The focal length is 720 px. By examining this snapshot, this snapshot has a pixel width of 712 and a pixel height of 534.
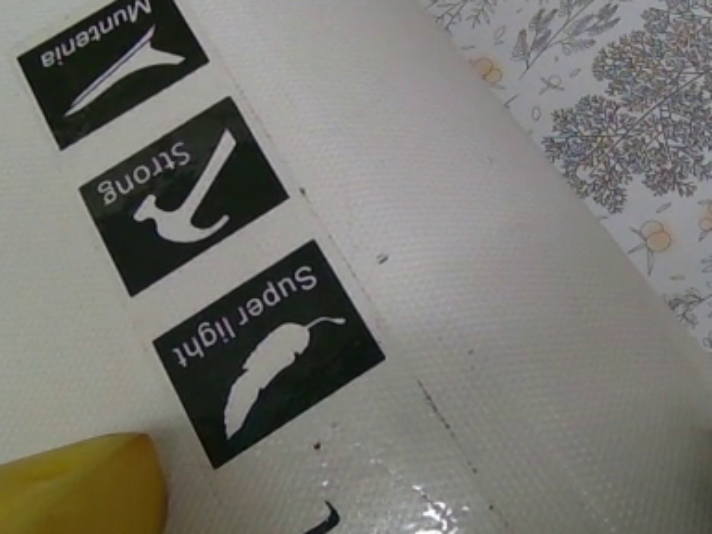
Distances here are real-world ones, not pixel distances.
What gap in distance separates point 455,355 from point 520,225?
2.3 cm

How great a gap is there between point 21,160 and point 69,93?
0.01 meters

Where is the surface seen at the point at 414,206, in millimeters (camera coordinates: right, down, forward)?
(9, -9, 111)

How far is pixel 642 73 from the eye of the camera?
0.33 m

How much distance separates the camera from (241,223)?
0.11 metres

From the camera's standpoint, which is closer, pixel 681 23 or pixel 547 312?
pixel 547 312

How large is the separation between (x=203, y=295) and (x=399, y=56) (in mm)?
51

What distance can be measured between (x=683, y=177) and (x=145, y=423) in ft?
0.91

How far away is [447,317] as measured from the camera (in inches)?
4.14

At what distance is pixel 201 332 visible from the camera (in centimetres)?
11.1

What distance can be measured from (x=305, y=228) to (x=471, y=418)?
0.122 ft

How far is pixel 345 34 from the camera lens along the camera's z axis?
0.400 ft

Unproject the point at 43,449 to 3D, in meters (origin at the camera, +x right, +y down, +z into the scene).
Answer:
(-0.044, 0.026, 0.111)

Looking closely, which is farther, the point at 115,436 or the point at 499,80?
the point at 499,80

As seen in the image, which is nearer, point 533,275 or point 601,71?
point 533,275

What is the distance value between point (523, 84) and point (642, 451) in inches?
10.74

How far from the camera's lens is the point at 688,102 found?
1.051 feet

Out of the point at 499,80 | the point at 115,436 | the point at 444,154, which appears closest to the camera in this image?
the point at 115,436

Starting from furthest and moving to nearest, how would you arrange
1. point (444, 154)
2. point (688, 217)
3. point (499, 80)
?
point (499, 80) → point (688, 217) → point (444, 154)

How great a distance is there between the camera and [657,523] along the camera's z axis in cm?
9.5

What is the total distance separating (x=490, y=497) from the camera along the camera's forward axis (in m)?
0.10

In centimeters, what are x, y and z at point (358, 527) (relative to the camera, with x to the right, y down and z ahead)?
(0.1, 3.4, 9.9)

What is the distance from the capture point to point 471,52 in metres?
0.35
